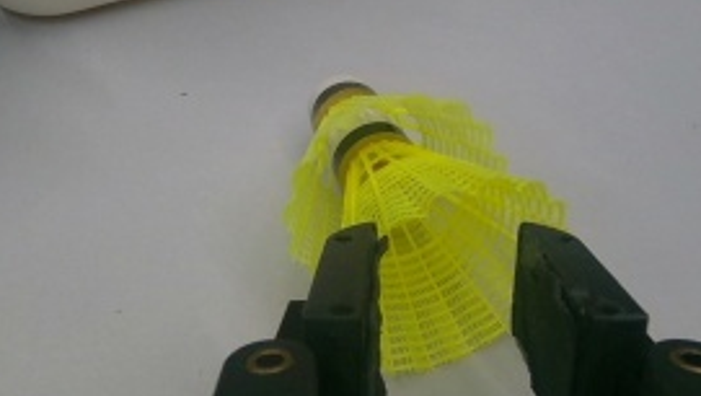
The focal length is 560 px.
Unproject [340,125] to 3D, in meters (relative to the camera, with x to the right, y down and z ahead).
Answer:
(-0.003, -0.022, 0.173)

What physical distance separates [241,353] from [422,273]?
0.10m

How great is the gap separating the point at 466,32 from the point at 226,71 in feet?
0.36

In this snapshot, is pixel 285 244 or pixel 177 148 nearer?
pixel 285 244

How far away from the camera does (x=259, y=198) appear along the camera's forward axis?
20.1 cm

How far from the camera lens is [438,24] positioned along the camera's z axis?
269mm

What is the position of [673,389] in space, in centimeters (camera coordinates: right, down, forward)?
(3.7, 2.2, 6.0)

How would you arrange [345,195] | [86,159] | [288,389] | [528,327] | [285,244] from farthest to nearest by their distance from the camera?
[86,159] → [285,244] → [345,195] → [528,327] → [288,389]

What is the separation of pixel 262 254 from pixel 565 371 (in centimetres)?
12.5

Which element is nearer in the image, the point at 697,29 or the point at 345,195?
the point at 345,195

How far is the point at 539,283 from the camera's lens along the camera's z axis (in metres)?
0.09

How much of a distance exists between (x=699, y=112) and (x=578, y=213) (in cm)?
8.6

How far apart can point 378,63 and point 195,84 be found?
7.8cm

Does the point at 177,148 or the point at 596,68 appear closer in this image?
the point at 177,148

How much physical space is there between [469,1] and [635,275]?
0.17 m

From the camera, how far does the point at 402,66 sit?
0.25 metres

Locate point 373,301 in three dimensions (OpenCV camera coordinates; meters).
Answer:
(0.004, 0.015, 0.082)

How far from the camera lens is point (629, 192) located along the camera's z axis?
0.20 metres

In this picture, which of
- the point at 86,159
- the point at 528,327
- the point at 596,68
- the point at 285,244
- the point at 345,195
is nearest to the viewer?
the point at 528,327

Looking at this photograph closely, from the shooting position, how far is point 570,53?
0.26 m

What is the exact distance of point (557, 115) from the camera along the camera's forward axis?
0.23m

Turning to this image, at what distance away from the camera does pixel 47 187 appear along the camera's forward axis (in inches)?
8.12

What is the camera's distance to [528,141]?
0.715 ft
